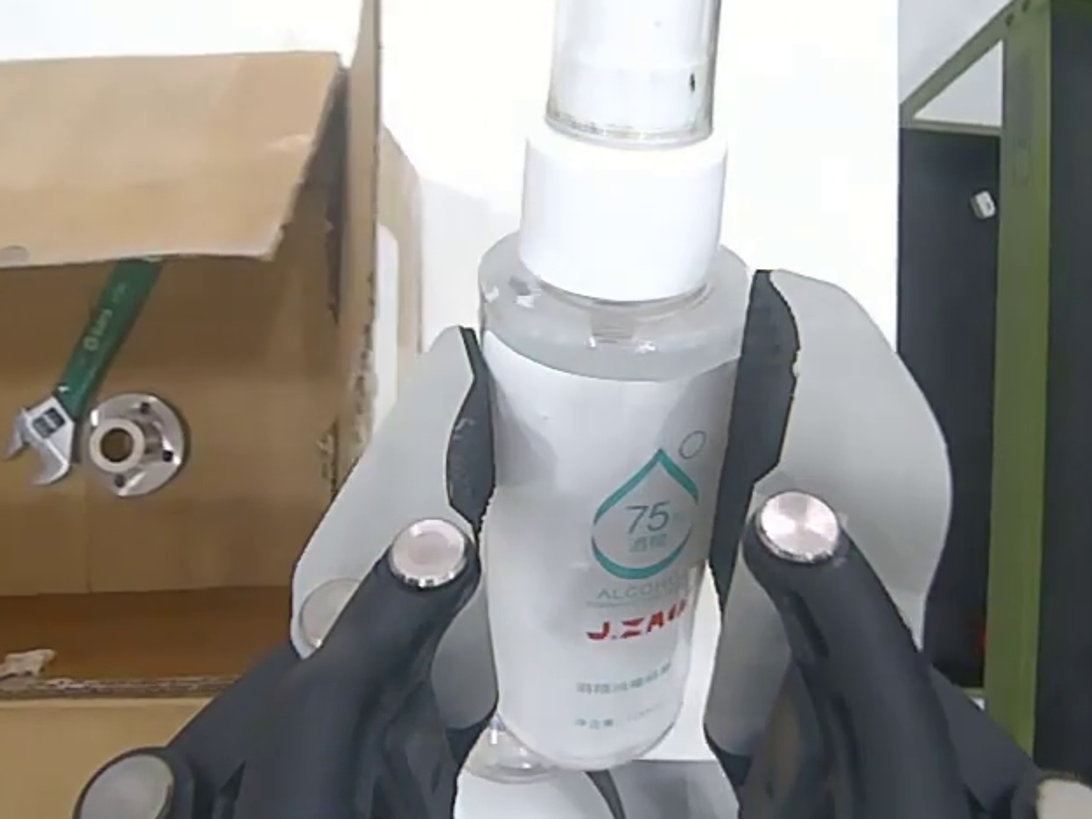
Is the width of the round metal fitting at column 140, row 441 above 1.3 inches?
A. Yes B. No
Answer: A. Yes
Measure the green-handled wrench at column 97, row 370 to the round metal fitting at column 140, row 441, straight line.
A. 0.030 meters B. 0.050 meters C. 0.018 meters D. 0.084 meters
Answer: B. 0.050 meters
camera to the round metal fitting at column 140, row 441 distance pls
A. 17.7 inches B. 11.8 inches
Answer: A. 17.7 inches
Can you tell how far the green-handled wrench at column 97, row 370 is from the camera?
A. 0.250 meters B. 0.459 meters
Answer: B. 0.459 meters
